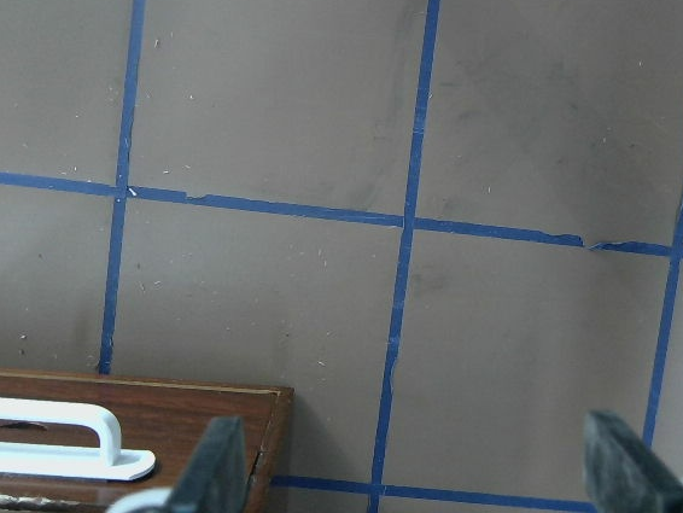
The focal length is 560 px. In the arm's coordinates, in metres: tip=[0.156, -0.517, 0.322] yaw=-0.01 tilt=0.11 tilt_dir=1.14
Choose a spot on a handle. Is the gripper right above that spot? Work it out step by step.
Handle: pixel (93, 417)
Going straight down, the gripper lands at: (369, 291)
Error right in the image ≈ -0.181 m
Error up in the image ≈ -0.060 m
Image right, in the arm's axes = (cos(yaw), sin(yaw)) = (cos(-0.01), sin(-0.01)) = (1.000, -0.010)
Image up, in the arm's axes = (-sin(yaw), cos(yaw)) = (0.010, 1.000)
Move = error right * image right + error up * image up = -0.181 * (1.000, -0.010) + (-0.060) * (0.010, 1.000) = (-0.182, -0.058) m
New position = tip + move = (0.156, -0.517) + (-0.182, -0.058) = (-0.026, -0.575) m
Distance to move = sqrt((-0.182)^2 + (-0.058)^2) = 0.191 m
Lined up (within 0.02 m)? 0.191 >= 0.02, so no
